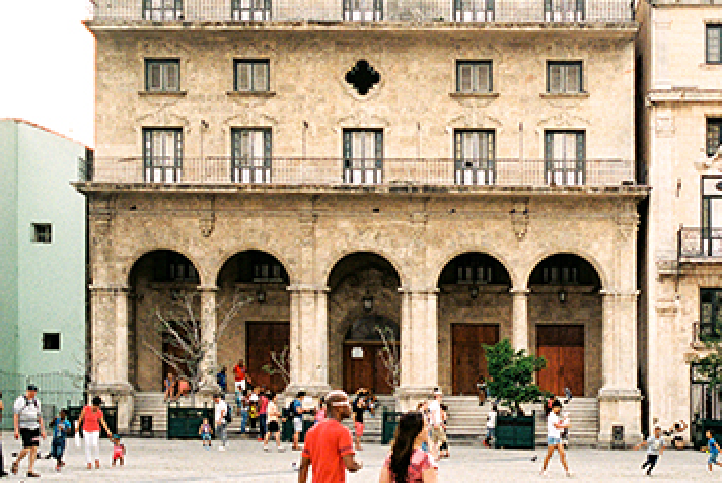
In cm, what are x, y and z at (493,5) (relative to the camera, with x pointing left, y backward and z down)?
(-441, -4811, -788)

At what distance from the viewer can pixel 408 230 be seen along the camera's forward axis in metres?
47.8

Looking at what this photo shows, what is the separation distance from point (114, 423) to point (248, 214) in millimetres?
7849

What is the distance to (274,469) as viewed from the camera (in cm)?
3229

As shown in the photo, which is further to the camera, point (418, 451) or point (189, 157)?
point (189, 157)

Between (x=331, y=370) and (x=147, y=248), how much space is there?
774 centimetres

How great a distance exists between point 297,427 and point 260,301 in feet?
39.4

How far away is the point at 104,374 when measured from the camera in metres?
48.0

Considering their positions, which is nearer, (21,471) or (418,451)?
(418,451)

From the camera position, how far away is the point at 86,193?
4858 centimetres

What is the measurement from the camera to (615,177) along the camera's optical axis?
4727cm

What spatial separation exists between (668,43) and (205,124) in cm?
1550

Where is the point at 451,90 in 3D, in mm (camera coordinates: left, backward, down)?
(-2983, -48105, -5012)

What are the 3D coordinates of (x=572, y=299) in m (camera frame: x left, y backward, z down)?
(-7.37, -50.47, 2.02)

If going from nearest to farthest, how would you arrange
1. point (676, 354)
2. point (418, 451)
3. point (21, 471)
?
point (418, 451), point (21, 471), point (676, 354)

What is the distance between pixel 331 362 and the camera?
168ft

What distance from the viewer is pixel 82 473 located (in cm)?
3037

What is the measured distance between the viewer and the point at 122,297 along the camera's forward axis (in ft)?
159

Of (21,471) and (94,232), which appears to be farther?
(94,232)

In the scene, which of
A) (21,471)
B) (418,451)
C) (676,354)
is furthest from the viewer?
(676,354)

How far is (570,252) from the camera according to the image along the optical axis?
4778cm

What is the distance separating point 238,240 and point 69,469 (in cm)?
1726

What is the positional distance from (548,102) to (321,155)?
7.73 metres
